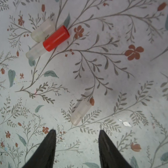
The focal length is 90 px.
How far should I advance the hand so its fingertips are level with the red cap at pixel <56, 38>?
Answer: 0.077 meters
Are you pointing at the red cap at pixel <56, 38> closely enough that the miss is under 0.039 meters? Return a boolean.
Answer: false
